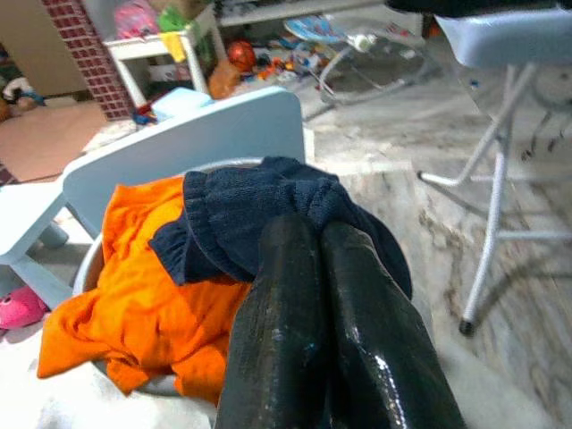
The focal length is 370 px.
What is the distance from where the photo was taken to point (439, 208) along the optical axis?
1195 millimetres

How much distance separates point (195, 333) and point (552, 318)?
36.95 inches

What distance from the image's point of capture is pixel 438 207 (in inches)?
47.19

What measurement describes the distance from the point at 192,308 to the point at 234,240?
0.221 m

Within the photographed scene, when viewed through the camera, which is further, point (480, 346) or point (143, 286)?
point (480, 346)

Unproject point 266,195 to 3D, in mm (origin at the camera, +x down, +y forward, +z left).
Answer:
(-6, 116, 7)

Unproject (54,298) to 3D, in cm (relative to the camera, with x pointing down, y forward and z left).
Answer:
(25.4, 107.1, 70.1)

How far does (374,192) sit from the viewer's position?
4.241 feet

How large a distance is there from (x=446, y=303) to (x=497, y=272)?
18.2 centimetres

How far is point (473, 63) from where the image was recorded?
0.375 m

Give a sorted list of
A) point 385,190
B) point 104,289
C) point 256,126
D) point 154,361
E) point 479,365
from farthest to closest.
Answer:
point 385,190 > point 479,365 > point 256,126 > point 104,289 > point 154,361

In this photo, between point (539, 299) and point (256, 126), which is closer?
point (256, 126)

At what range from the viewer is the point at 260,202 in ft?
0.384

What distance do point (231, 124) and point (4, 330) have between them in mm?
1066

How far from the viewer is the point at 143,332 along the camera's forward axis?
320mm

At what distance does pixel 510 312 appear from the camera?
0.907 m

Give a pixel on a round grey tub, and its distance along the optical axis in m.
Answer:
(90, 269), 0.423 m

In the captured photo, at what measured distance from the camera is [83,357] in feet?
1.043
